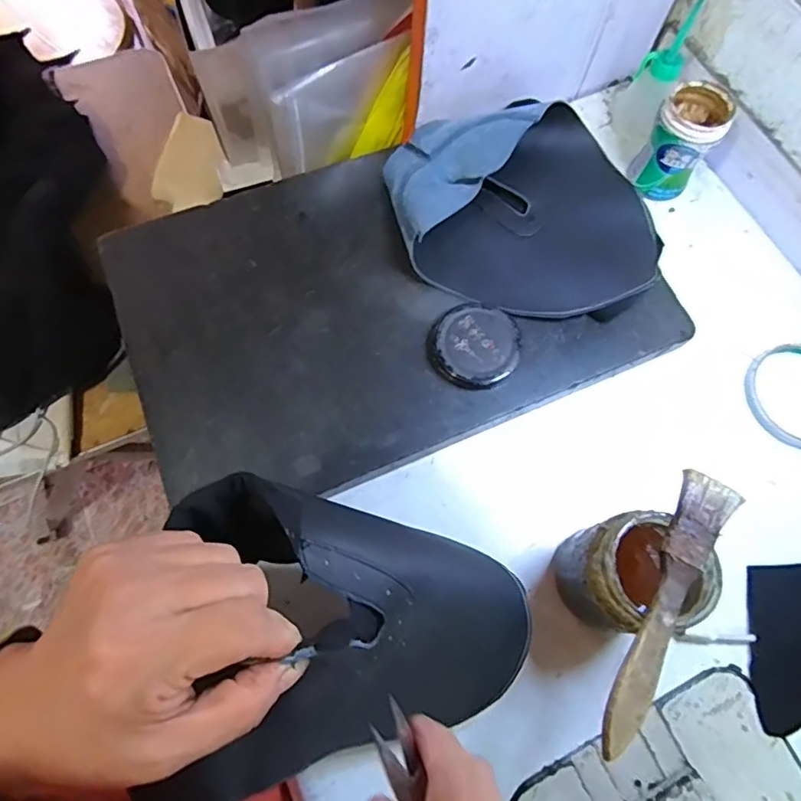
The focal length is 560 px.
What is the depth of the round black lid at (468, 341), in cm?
40.3
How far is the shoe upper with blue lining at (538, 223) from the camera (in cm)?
42.4
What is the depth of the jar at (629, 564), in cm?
32.8
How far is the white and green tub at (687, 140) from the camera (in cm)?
45.9
